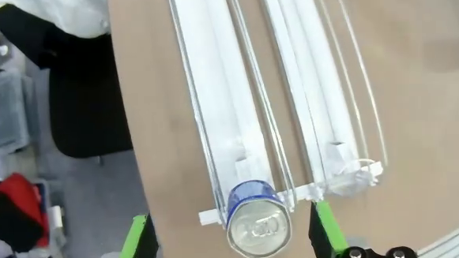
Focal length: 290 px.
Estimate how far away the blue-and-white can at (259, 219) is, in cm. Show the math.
True size ~ 5.0 cm
Edges: (226, 219), (290, 219)
Apparent size = 290 - 226 = 64 px
Distance = focal length * true size / apparent size = 290 * 5.0 / 64 = 22.7 cm
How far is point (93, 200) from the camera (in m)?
1.239
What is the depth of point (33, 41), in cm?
70.5
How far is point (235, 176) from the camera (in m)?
0.345
